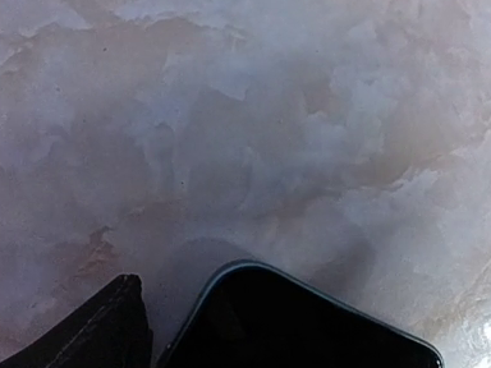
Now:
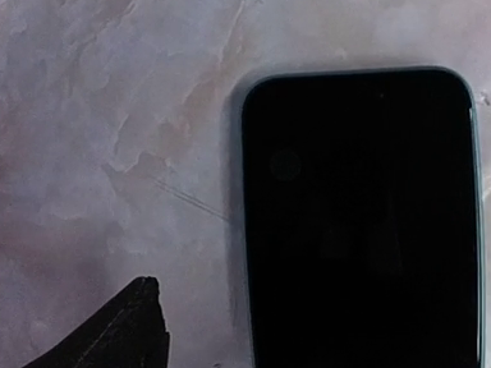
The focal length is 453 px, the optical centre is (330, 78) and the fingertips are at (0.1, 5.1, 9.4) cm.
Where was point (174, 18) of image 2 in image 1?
[435, 232]
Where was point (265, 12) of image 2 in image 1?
out of view
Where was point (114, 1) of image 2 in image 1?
[381, 164]
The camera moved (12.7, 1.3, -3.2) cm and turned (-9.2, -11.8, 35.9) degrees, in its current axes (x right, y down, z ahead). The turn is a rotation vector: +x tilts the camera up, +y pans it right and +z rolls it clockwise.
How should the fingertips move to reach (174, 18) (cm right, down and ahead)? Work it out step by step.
Same point in image 1: (435, 232)
Lens distortion: large, but it mostly cancels out here
Without the rotation = (435, 232) rotated by (9.2, 11.8, -35.9) degrees = (584, 44)
Shift in x = 584 - 174 = 410 px
Pixels from centre = 584 - 330 = 254 px
Depth = (focal length * move right - pixels from centre * move ahead) / shift = (453 * 12.7 - 254 * (-3.2)) / 410 = (5753.1 - (-812.8)) / 410 = 6565.9 / 410 = 16.0 cm
Right of the camera: about -5.8 cm
Down from the camera: about -2.2 cm
Offset = (right, down, depth) - fingertips = (-5.8, -2.2, 16.0) - (0.1, 5.1, 9.4) = (-5.9, -7.3, 6.6) cm
Between the fingers? no
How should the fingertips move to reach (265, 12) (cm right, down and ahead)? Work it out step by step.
Same point in image 1: out of view, so can't triangulate
Depth: about 15.2 cm
Right of the camera = (x - centre x) * depth / focal length = (265 - 330) * 15.2 / 453 = -2.2 cm
Down from the camera = (y - centre y) * depth / focal length = (12 - 78) * 15.2 / 453 = -2.2 cm
Offset = (right, down, depth) - fingertips = (-2.2, -2.2, 15.2) - (0.1, 5.1, 9.4) = (-2.3, -7.3, 5.8) cm
Between the fingers? no
